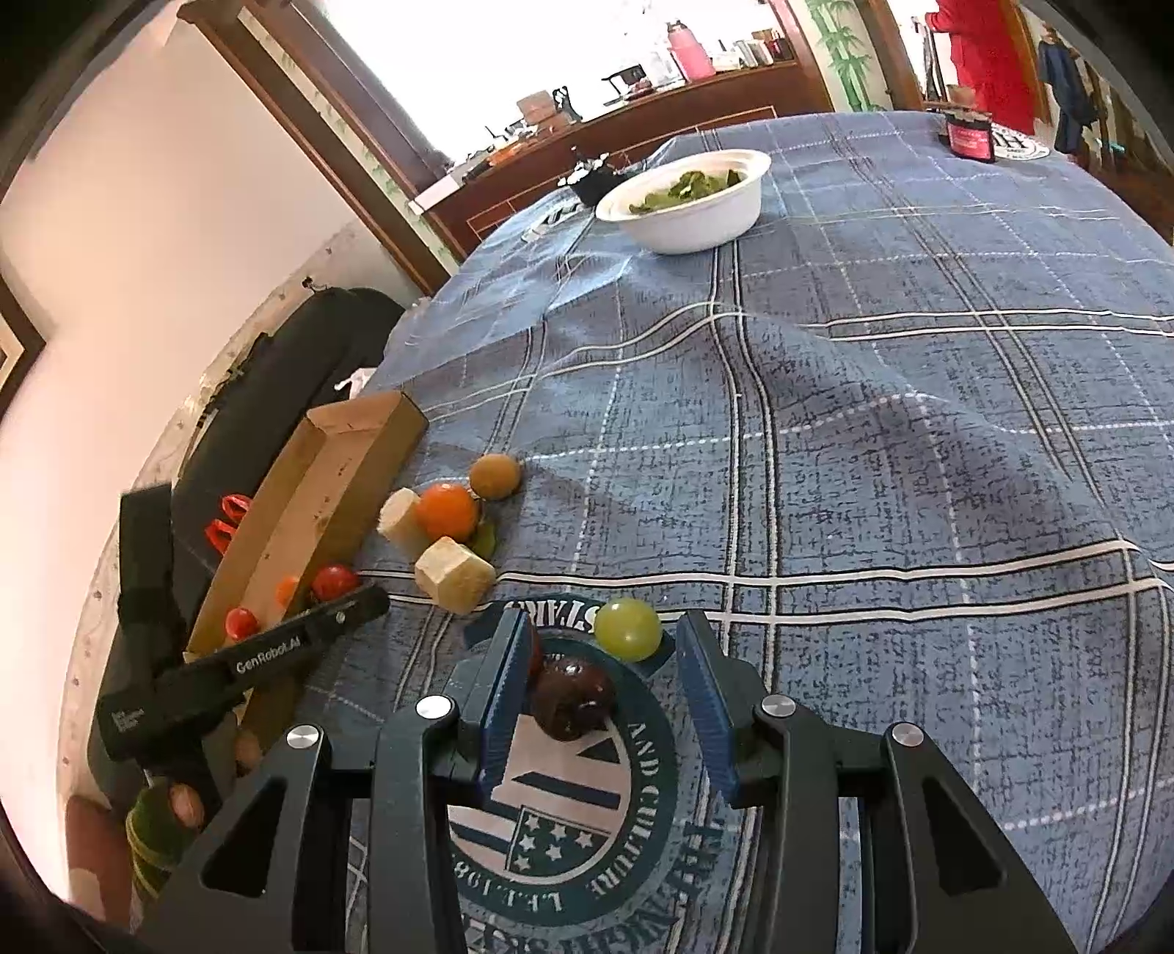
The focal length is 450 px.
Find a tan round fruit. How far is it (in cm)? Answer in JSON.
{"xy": [495, 475], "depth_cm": 23.4}
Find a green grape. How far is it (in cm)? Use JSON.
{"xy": [629, 634], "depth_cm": 14.9}
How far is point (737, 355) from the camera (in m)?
0.205
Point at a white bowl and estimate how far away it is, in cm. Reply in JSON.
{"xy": [695, 227], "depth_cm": 27.8}
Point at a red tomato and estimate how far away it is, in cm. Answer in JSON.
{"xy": [336, 581], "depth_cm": 25.2}
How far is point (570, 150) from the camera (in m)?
0.919
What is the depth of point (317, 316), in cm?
114.8
